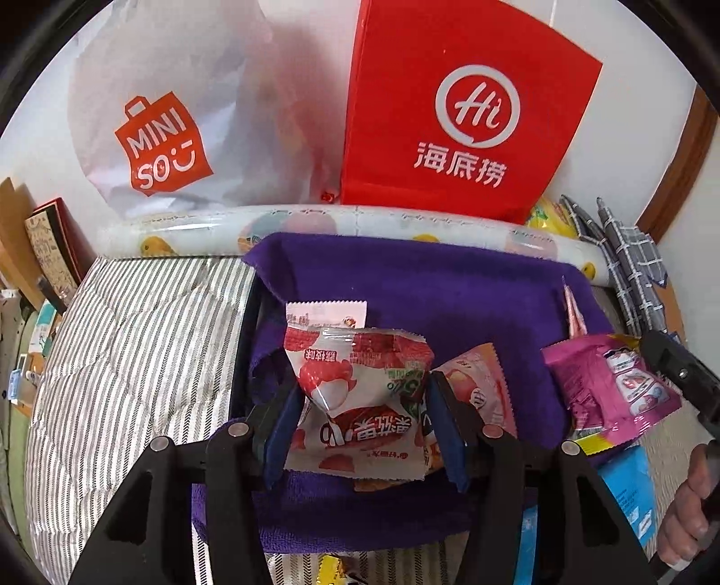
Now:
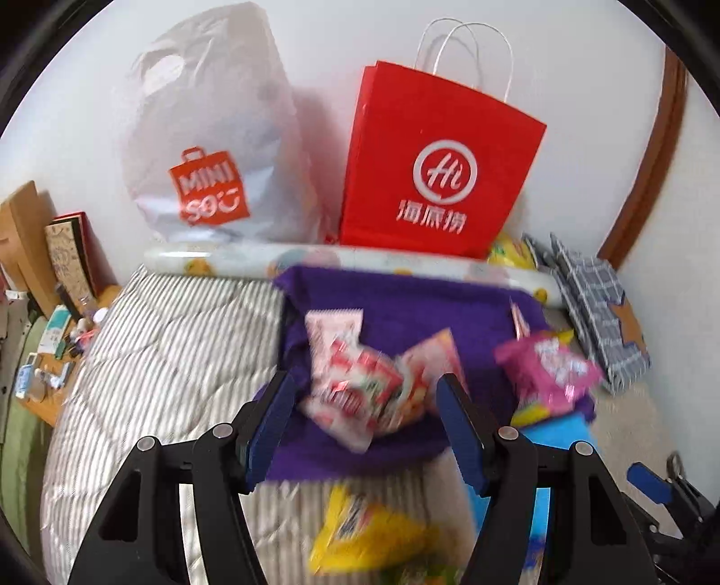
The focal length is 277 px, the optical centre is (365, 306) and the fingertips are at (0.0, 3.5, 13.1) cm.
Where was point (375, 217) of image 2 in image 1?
[385, 165]
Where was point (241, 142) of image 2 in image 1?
[191, 77]
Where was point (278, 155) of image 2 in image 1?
[242, 84]
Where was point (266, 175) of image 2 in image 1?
[226, 114]
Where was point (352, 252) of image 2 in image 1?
[353, 212]
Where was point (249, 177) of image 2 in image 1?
[205, 120]
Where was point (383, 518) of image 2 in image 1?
out of view
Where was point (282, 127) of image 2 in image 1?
[244, 44]
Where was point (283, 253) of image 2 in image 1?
[259, 217]
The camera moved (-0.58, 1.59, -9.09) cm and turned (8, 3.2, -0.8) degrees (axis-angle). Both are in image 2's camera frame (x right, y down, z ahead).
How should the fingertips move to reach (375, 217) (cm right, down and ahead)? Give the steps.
Match in image 1: (385, 165)
Lens distortion: small
With the camera's turn undone = (385, 165) rotated by (-8, -3.2, 0.8) degrees = (370, 211)
Parallax in y = 211 - 217 = -6 px, too small to triangulate
Depth by eye ~ 34.9 cm
Right of the camera ~ 1.2 cm
Down from the camera ~ -11.6 cm
From the fingertips = (right, down, depth) - fingertips = (1.2, -11.6, 34.9) - (0.0, 3.5, 13.1) = (1.2, -15.1, 21.8) cm
If I closed now, would that point be between the fingertips? no
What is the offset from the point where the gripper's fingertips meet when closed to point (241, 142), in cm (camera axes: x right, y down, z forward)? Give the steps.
Match in image 1: (191, 77)
Lens distortion: too large to triangulate
Depth by eye ~ 22.1 cm
Right of the camera ~ -12.4 cm
Down from the camera ~ -16.3 cm
From the fingertips = (right, down, depth) - fingertips = (-12.4, -16.3, 22.1) - (0.0, 3.5, 13.1) = (-12.4, -19.8, 9.0) cm
If I closed now, would that point be between the fingertips? no
